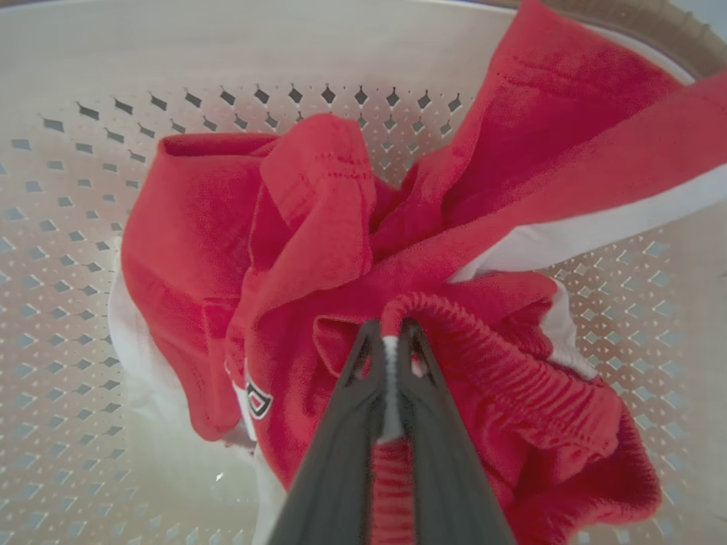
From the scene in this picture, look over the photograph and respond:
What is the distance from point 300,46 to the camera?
0.154 metres

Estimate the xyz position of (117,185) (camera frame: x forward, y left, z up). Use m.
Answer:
(0.211, 0.131, 0.047)

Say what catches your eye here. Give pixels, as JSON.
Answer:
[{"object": "clothes", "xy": [313, 227]}, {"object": "basket", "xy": [17, 188]}]

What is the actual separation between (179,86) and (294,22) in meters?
0.062

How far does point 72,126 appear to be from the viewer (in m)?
0.179

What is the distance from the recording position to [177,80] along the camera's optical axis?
17.1 cm

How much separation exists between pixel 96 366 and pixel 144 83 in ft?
0.510

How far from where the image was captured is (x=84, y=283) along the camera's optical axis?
21.5 centimetres

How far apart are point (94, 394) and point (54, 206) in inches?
4.07

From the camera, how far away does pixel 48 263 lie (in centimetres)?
19.3

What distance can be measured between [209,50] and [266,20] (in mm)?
30

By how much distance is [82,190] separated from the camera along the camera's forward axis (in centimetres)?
19.9

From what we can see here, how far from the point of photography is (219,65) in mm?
165

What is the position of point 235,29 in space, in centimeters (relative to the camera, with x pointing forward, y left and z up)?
(15.2, 5.0, 9.5)

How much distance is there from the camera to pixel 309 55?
0.504ft
